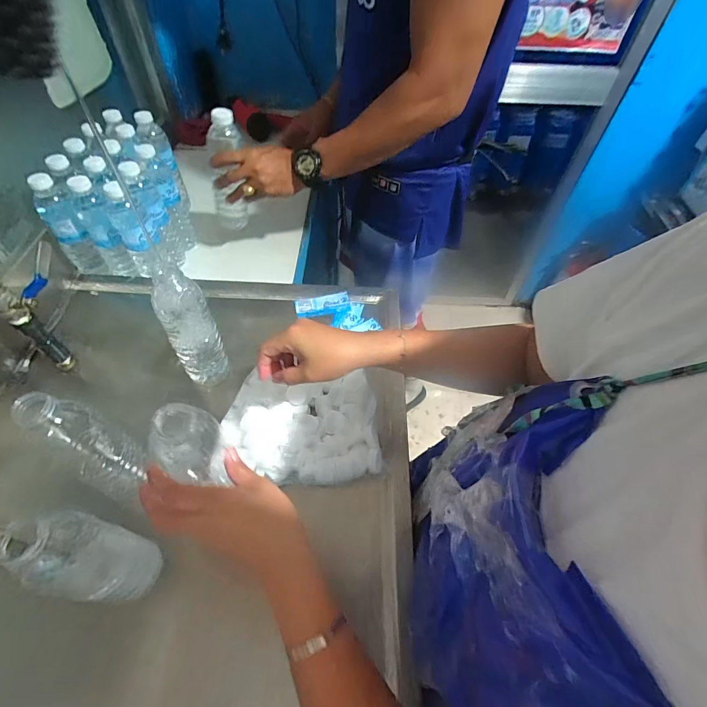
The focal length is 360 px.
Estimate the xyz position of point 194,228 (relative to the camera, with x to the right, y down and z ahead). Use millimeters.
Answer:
(-354, -278, 809)

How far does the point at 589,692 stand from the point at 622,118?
1697 mm

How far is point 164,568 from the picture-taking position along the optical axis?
422mm

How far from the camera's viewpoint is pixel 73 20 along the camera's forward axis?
697 mm

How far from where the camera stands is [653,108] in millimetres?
1255

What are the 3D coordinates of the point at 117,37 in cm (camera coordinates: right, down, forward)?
(-59.7, -79.9, 92.4)

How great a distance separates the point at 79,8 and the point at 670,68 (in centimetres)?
162.1

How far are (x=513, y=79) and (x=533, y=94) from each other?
0.393ft

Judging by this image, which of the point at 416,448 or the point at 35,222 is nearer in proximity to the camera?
the point at 35,222

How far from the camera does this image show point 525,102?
1160 millimetres

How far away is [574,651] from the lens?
0.16 metres

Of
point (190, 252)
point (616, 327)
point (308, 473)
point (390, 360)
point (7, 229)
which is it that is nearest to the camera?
point (616, 327)

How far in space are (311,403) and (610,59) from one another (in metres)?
1.45

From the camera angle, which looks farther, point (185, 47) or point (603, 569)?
point (185, 47)

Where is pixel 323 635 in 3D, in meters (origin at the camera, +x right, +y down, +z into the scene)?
(-0.023, 0.218, 0.281)

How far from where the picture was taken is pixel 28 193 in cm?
61.3

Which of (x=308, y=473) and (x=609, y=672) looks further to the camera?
(x=308, y=473)

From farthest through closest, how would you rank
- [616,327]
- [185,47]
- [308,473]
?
[185,47] > [308,473] > [616,327]

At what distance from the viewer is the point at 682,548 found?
0.491ft

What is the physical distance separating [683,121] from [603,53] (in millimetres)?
427

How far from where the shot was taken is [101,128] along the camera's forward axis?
70.3 centimetres

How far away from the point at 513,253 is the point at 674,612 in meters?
2.17

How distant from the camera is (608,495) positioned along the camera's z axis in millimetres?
189
